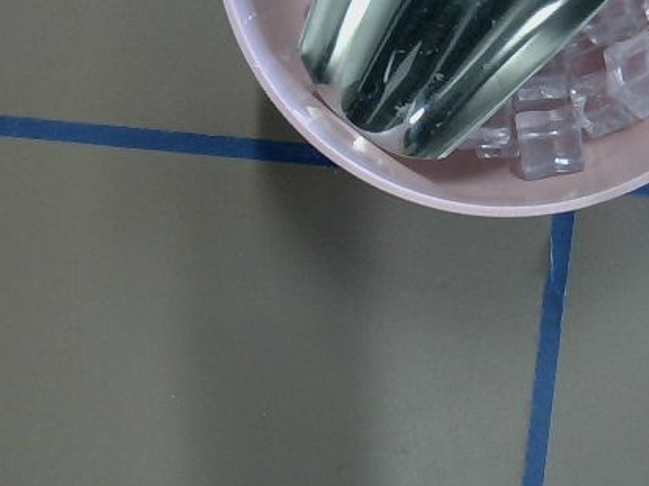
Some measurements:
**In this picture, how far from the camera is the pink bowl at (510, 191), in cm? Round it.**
Somewhere near 27 centimetres.

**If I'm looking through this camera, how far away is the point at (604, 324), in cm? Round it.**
It's about 33 centimetres away.

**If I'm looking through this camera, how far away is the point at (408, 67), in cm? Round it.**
27 centimetres or so.

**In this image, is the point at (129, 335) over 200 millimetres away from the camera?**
Yes

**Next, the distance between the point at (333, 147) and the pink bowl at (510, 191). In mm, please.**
I'd say 72 millimetres.

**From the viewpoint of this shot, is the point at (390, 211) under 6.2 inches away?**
No

